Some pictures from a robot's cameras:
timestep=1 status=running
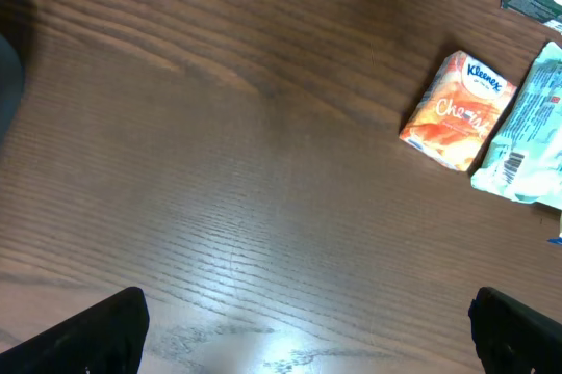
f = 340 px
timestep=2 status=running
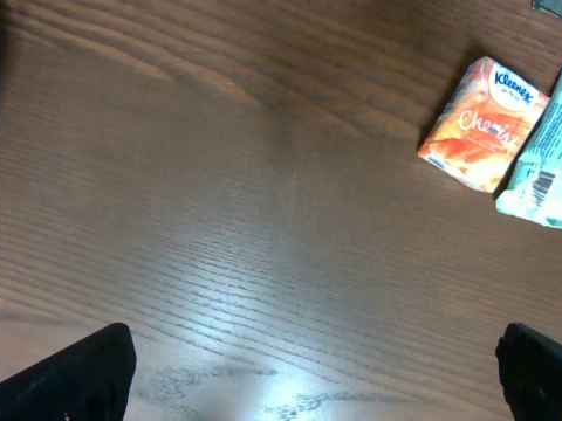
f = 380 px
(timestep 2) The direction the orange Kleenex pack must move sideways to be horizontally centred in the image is left.
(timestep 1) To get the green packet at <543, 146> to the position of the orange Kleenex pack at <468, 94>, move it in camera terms 5 centimeters left, 4 centimeters up and 0 centimeters back.
